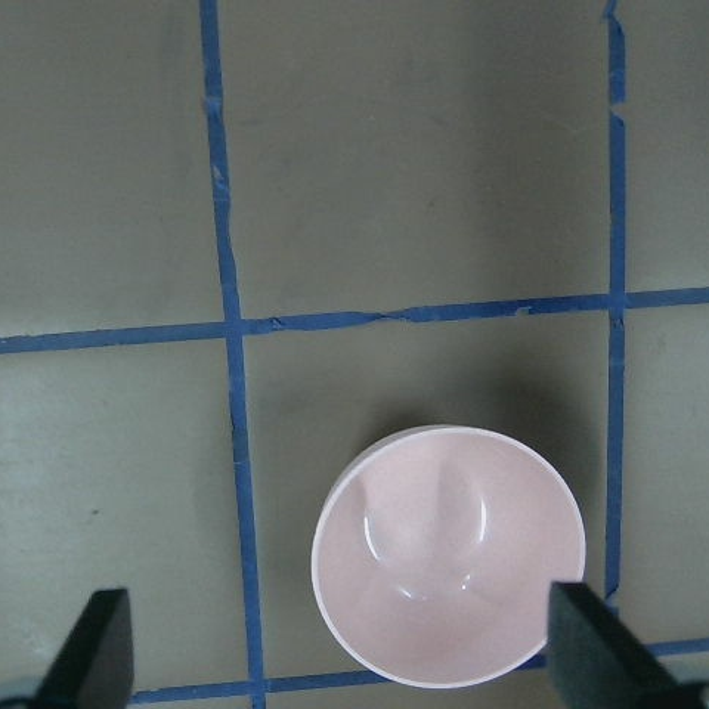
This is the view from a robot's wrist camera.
<question>How far is the bowl at (449,528) from me, looking through this camera? Report lengths in cm.</question>
<answer>The camera is 43.4 cm from the bowl at (449,528).</answer>
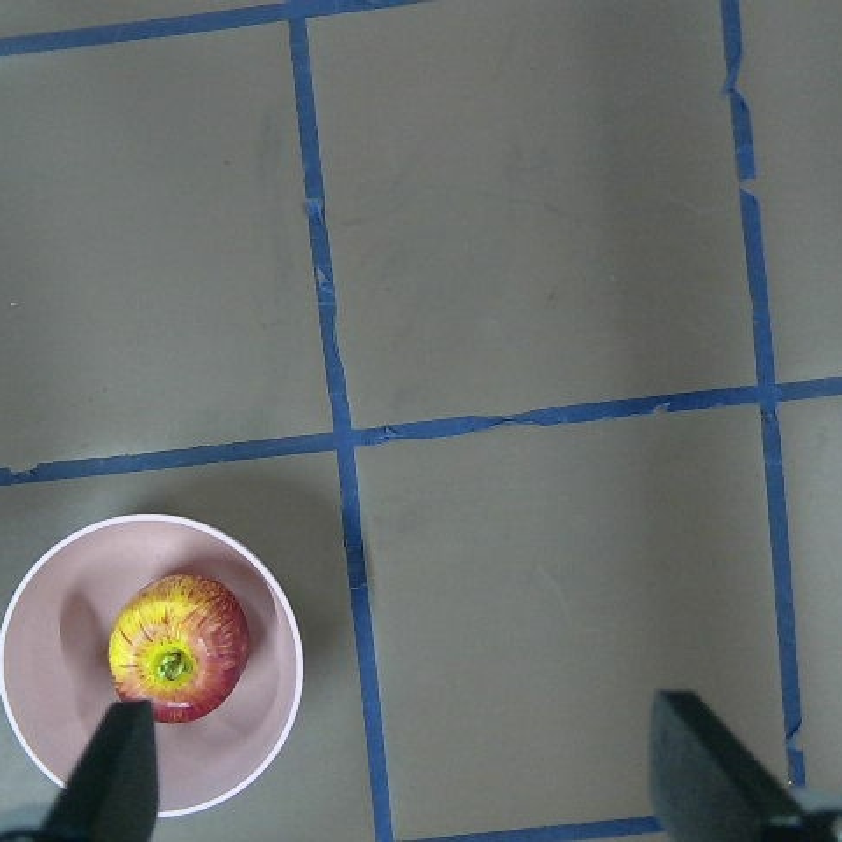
<question>How far is the bowl at (55,679) from me, looking through this camera? Report lengths in cm.</question>
<answer>The camera is 43.2 cm from the bowl at (55,679).</answer>
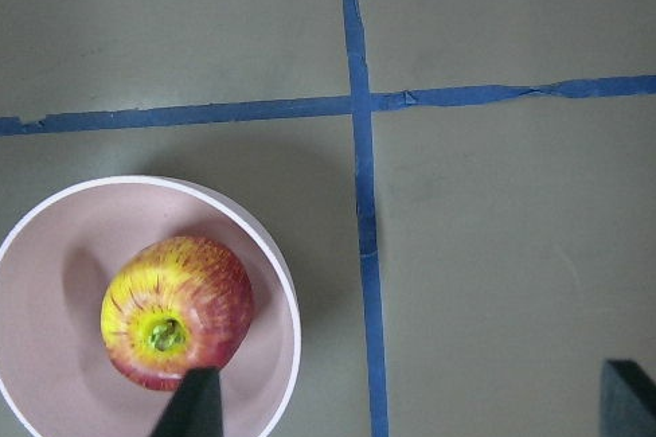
<question>How far is the bowl at (57,261) from me, looking through this camera? Report lengths in cm.</question>
<answer>The camera is 32.2 cm from the bowl at (57,261).</answer>
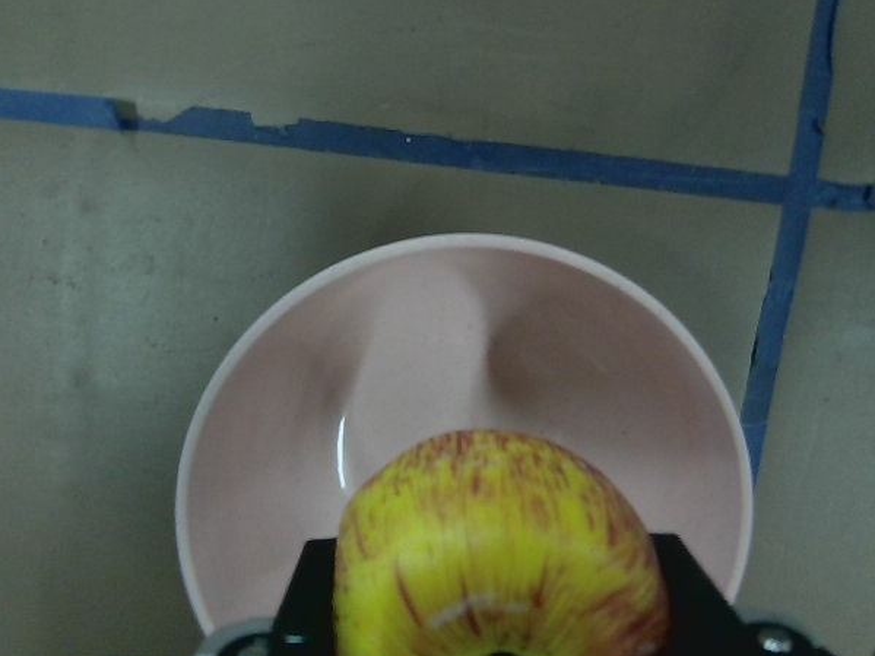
<question>How far is the bowl at (424,336) from me, looking through this camera? Report lengths in cm.</question>
<answer>The camera is 23.7 cm from the bowl at (424,336).</answer>
